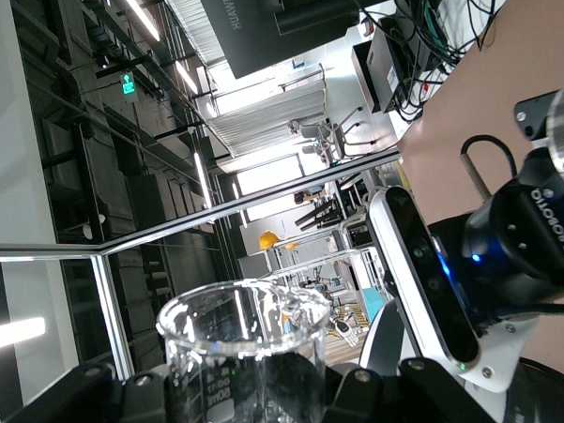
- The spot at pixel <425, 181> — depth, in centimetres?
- 109.2cm
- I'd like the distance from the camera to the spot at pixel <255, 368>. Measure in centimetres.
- 9.3cm
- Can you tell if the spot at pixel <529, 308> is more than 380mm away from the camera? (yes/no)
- no
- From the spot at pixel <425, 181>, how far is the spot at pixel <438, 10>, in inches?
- 19.6in
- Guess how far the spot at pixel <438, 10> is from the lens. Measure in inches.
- 28.7in
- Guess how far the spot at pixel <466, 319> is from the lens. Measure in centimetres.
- 18.2cm
